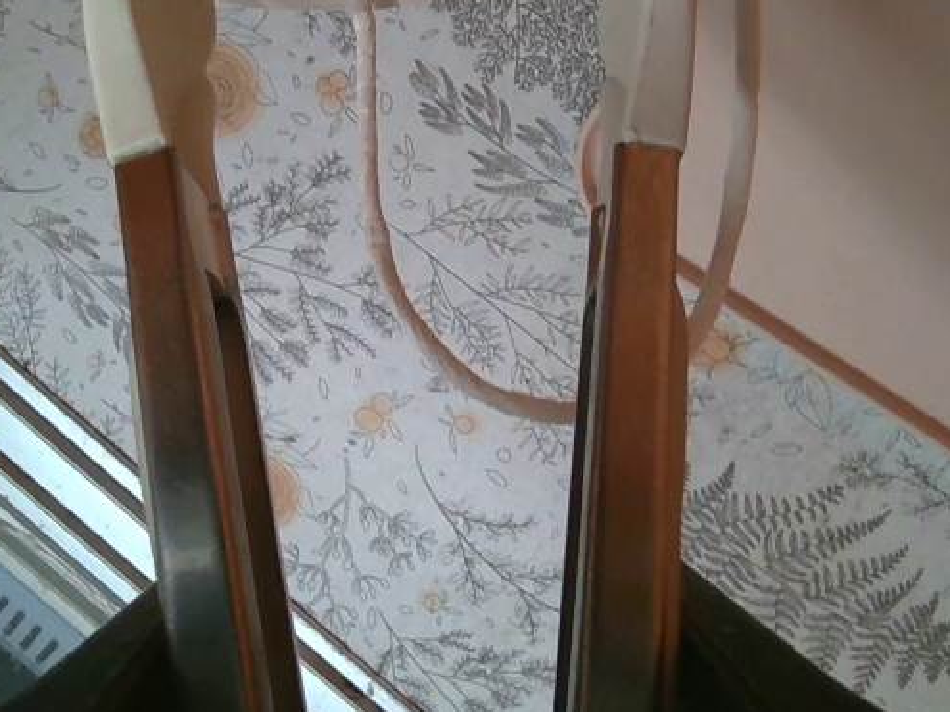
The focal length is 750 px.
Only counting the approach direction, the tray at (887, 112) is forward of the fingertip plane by 214 mm.
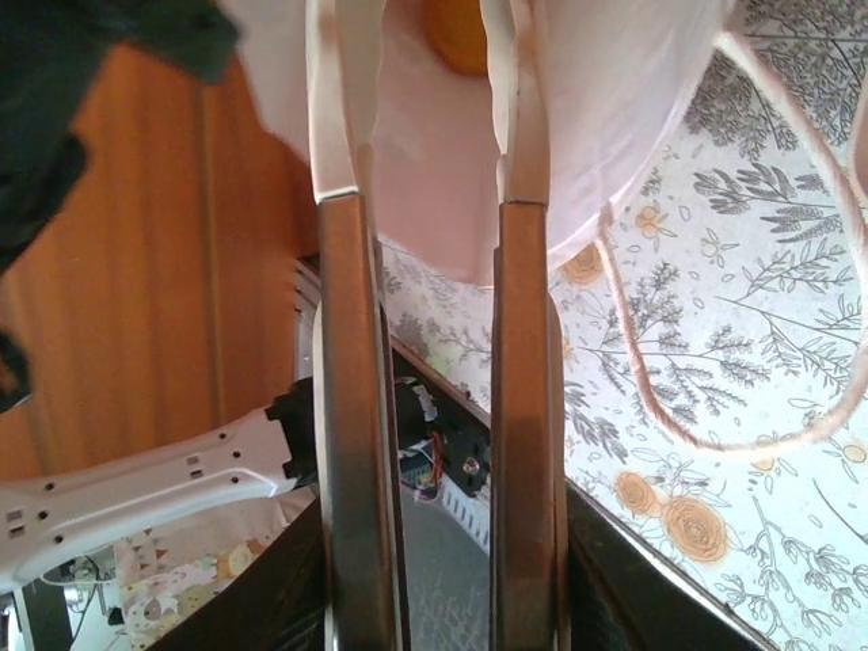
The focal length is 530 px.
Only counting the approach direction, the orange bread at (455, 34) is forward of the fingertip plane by 261 mm.
